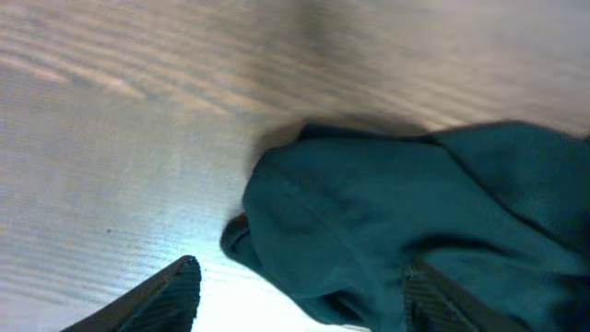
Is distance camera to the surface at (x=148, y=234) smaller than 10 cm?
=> No
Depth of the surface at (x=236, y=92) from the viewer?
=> 26.7 cm
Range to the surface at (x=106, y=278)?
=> 24.8 cm
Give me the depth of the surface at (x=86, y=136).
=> 24.8 cm
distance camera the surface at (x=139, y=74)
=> 25.5 cm
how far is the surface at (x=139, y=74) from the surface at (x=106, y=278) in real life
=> 17.4 cm
